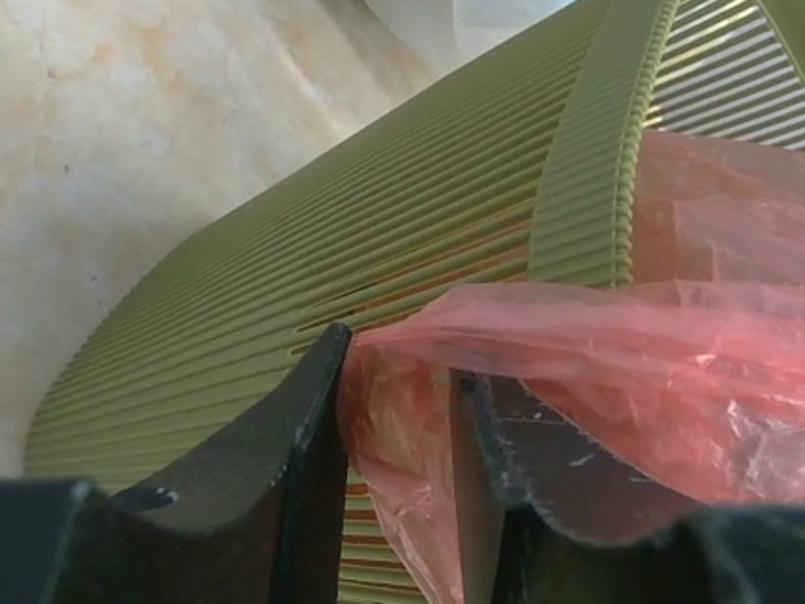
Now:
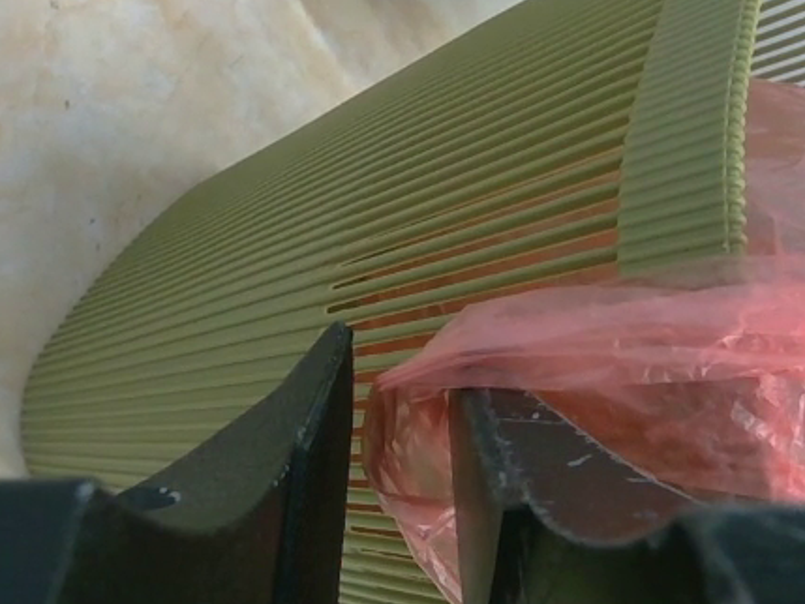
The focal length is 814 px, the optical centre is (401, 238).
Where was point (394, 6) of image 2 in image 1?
[382, 52]
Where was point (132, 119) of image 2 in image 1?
[129, 178]
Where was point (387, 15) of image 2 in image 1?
[375, 61]
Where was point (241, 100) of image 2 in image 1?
[234, 153]
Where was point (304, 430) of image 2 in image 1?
on the gripper
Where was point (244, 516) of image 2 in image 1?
on the gripper
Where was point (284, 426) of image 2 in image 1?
on the gripper
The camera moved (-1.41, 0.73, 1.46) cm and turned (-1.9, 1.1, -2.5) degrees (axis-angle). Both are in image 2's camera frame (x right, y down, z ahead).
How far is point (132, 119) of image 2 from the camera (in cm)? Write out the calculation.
Same point in image 1: (129, 178)
Lens distortion: small
Without the rotation = (129, 178) rotated by (1.9, -1.1, 2.5) degrees = (114, 138)
Parallax in y = 138 - 119 = 19 px
Pixels from centre = 138 - 238 = -100 px
Depth = (focal length * move down - pixels from centre * move ahead) / parallax = (814 * 0.73 - (-100) * 1.46) / 19 = (594.22 - (-146)) / 19 = 740.22 / 19 = 39.0 cm
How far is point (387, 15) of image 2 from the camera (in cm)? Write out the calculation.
Same point in image 1: (375, 61)
Lens distortion: small
Without the rotation = (375, 61) rotated by (1.9, -1.1, 2.5) degrees = (367, 31)
Parallax in x = 367 - 387 = -20 px
Pixels from centre = 367 - 401 = -34 px
Depth = (focal length * move right - pixels from centre * move ahead) / parallax = (814 * (-1.41) - (-34) * 1.46) / (-20) = (-1147.74 - (-49.64)) / (-20) = -1098.1 / (-20) = 54.9 cm
